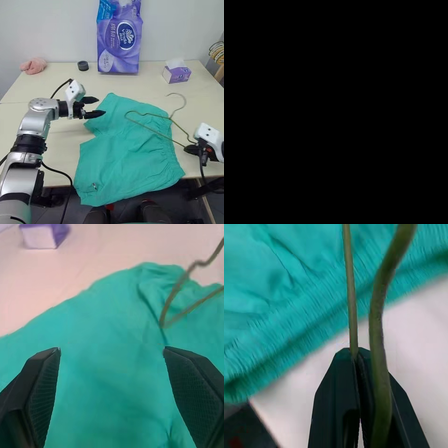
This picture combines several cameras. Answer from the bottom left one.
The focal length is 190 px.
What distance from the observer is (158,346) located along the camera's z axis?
22.4cm

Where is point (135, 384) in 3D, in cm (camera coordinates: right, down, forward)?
(2.5, 5.1, 19.8)

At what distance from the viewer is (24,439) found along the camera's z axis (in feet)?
0.197

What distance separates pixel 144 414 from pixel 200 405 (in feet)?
0.384

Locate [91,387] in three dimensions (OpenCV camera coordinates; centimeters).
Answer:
(-2.2, 5.7, 20.1)

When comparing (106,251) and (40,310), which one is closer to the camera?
(40,310)

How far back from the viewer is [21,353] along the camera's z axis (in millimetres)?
242

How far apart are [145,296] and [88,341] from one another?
0.346 feet

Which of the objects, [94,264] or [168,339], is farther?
[94,264]

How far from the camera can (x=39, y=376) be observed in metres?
0.068

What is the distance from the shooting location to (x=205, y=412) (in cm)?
6.9

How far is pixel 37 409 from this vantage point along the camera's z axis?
0.212ft

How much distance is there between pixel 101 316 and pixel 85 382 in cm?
10.2

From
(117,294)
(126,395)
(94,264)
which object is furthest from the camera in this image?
(94,264)

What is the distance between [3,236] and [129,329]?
552mm

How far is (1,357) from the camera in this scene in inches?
9.42

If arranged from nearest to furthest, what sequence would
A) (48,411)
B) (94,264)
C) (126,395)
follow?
(48,411)
(126,395)
(94,264)

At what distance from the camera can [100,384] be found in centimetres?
20.2

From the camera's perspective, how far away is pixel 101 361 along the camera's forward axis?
22.0 centimetres

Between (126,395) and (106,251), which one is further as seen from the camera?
(106,251)

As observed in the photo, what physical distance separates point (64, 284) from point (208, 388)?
1.086 feet

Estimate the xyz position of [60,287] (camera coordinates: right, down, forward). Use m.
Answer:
(-0.098, -0.092, 0.344)

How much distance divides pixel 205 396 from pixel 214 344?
174 mm
